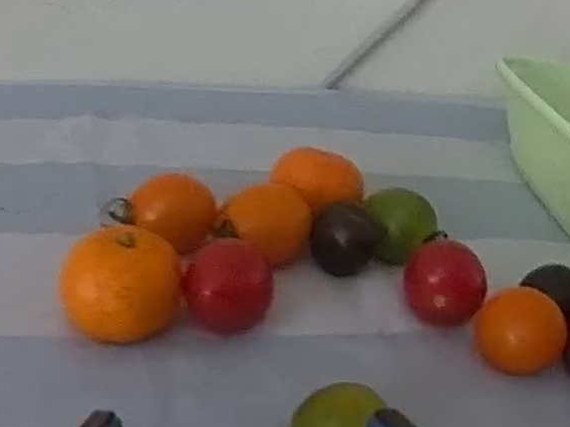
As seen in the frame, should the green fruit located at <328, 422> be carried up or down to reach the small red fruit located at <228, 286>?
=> up
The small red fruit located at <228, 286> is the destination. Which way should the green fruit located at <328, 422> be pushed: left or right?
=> left
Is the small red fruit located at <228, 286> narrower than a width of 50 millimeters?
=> Yes.
